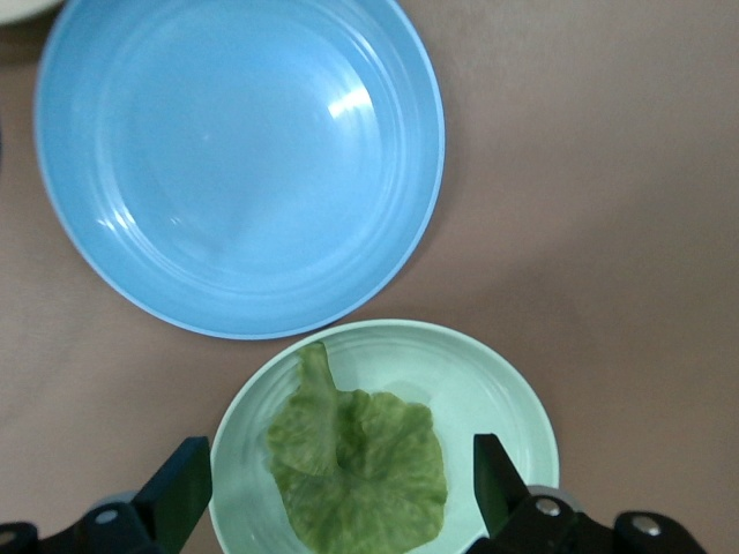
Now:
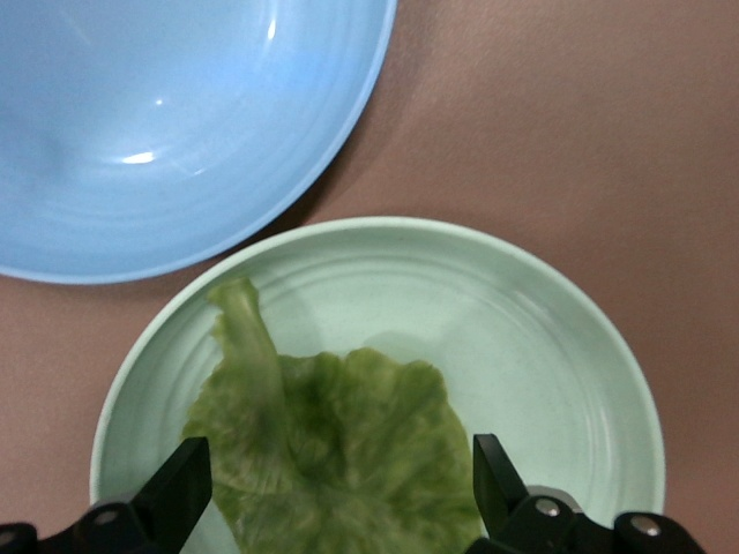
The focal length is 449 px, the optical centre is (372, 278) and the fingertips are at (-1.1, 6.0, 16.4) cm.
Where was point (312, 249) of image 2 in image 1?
[363, 330]
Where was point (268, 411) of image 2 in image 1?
[326, 423]
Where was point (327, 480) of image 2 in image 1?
[351, 470]
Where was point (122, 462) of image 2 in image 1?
[226, 446]
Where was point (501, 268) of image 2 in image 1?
[475, 353]
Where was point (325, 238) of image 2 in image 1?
[373, 327]
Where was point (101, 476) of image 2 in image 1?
[216, 453]
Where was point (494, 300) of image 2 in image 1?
[469, 370]
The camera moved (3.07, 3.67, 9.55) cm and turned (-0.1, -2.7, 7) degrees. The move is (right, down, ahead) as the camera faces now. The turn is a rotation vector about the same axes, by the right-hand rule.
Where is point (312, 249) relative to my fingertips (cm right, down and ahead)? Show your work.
Match in image 1: (363, 330)
Lens distortion: small
With the camera's turn undone = (363, 330) rotated by (0.1, 2.7, -7) degrees = (390, 329)
Disparity in y = 329 - 249 = 80 px
Pixels from centre = 329 - 278 = 51 px
Depth = (focal length × move down - pixels from centre × move ahead) / disparity = (449 × 3.67 - 51 × 9.55) / 80 = (1647.83 - 487.05) / 80 = 1160.78 / 80 = 14.5 cm
Right of the camera = (x - centre x) × depth / focal length = (312 - 372) × 14.5 / 449 = -1.9 cm
Down from the camera = (y - centre y) × depth / focal length = (249 - 278) × 14.5 / 449 = -0.9 cm
Offset = (right, down, depth) - fingertips = (-1.9, -0.9, 14.5) - (-1.1, 6.0, 16.4) = (-0.8, -6.9, -1.9) cm
If I closed now, would that point be between the fingertips? no
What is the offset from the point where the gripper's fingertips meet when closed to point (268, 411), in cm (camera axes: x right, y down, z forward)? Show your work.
Match in image 1: (326, 423)
Lens distortion: small
With the camera's turn undone = (326, 423) rotated by (0.1, 2.7, -7) degrees = (365, 425)
Disparity in x = 365 - 268 = 97 px
Pixels from centre = 365 - 372 = -7 px
Depth = (focal length × move right - pixels from centre × move ahead) / disparity = (449 × 3.07 - (-7) × 9.55) / 97 = (1378.43 - (-66.85)) / 97 = 1445.28 / 97 = 14.9 cm
Right of the camera = (x - centre x) × depth / focal length = (268 - 372) × 14.9 / 449 = -3.5 cm
Down from the camera = (y - centre y) × depth / focal length = (411 - 278) × 14.9 / 449 = 4.4 cm
Offset = (right, down, depth) - fingertips = (-3.5, 4.4, 14.9) - (-1.1, 6.0, 16.4) = (-2.4, -1.6, -1.5) cm
If I closed now, would that point be between the fingertips? maybe
